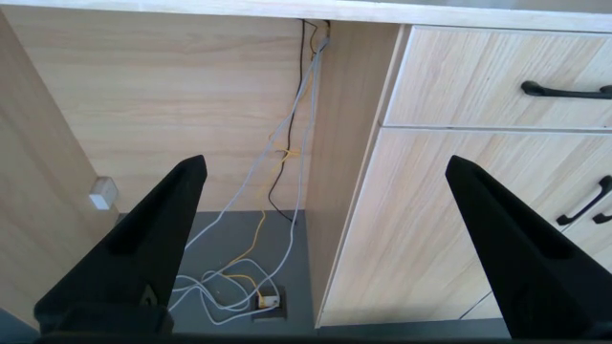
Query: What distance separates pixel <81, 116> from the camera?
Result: 94.4 centimetres
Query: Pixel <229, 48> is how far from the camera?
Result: 81.6 centimetres
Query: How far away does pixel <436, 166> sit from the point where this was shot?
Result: 44.7 centimetres
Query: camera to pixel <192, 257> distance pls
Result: 116.6 centimetres
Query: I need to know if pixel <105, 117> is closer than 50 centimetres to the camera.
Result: no
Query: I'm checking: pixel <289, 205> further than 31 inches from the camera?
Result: yes
